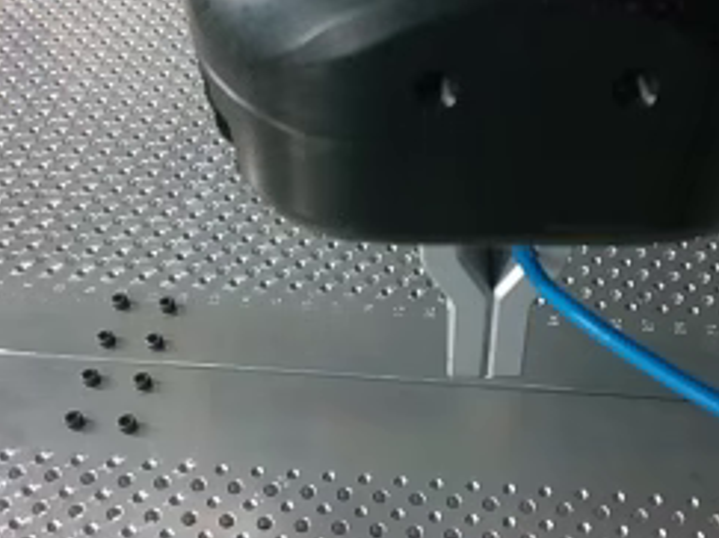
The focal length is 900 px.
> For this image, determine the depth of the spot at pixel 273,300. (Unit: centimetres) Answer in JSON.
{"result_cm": 58.5}
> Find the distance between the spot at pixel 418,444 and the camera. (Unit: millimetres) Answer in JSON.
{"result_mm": 507}
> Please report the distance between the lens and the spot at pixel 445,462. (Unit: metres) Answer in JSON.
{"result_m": 0.498}
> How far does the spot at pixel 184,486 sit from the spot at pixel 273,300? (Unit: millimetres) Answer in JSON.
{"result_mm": 140}
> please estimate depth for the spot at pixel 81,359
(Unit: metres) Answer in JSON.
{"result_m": 0.557}
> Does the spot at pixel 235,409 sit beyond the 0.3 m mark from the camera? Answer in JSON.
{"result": true}
